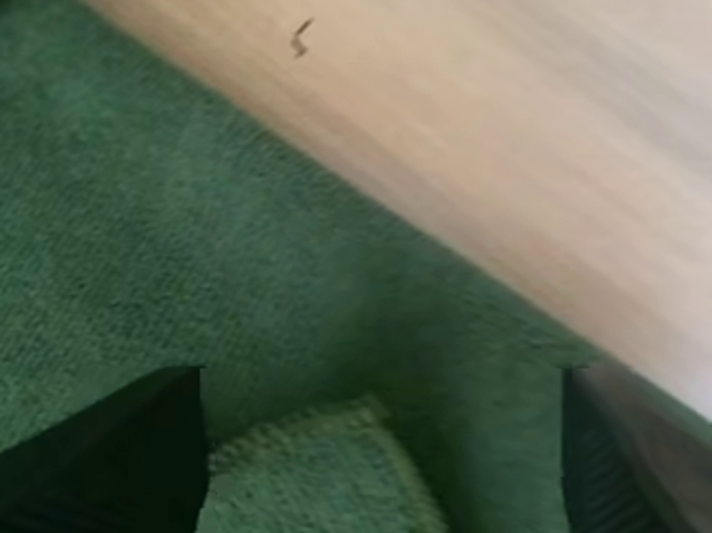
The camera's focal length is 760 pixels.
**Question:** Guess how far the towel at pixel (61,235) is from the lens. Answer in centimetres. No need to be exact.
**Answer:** 18

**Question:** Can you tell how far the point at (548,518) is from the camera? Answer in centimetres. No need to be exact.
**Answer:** 15

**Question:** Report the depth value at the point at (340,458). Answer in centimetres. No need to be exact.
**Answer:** 15

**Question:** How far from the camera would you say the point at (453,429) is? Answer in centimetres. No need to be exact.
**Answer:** 15

